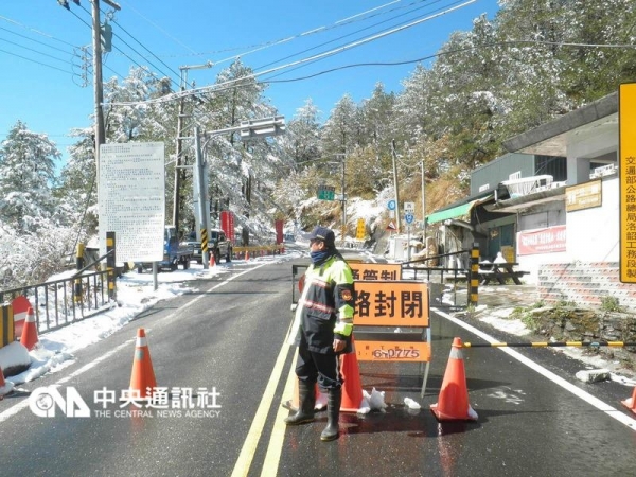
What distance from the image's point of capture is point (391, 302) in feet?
20.7

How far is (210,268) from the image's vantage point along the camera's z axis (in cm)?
2305

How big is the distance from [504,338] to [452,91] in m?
38.3

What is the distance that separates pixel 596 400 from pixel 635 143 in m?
3.36

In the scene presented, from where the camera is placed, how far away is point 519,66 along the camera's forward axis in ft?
93.4

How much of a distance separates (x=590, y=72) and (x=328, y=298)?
77.8 ft

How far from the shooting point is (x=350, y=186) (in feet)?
225

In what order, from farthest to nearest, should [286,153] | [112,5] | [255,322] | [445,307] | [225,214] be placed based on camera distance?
[286,153], [225,214], [112,5], [445,307], [255,322]

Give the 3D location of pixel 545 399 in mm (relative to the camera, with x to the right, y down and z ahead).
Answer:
(2639, 1864, 5645)

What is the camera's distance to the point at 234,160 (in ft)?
120

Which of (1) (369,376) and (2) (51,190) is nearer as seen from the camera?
(1) (369,376)

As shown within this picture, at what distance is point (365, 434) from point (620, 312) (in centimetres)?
566

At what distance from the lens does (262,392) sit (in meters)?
5.87

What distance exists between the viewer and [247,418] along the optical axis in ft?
16.5

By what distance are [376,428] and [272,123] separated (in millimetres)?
17997

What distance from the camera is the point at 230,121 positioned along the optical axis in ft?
128

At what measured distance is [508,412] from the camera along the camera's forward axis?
523 centimetres

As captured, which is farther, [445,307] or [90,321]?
[445,307]

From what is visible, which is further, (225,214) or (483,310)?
(225,214)

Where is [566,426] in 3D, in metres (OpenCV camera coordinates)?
(2.46, 1.87, 4.82)

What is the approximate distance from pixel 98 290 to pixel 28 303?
568 centimetres

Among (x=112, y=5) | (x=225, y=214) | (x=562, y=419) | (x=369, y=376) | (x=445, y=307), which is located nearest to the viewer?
(x=562, y=419)

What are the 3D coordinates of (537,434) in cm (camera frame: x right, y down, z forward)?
(211, 187, 466)
